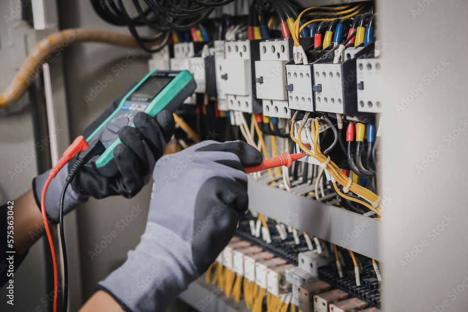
- How much distance separates the camera from the surface at column 452, row 241?
- About 0.551 metres.
- farther from camera: the glove cuff at column 56, row 193 than the surface at column 166, row 166?
- Yes.
- Which of the two, the surface at column 8, row 262 or the surface at column 462, row 242, is further from the camera?
- The surface at column 8, row 262.
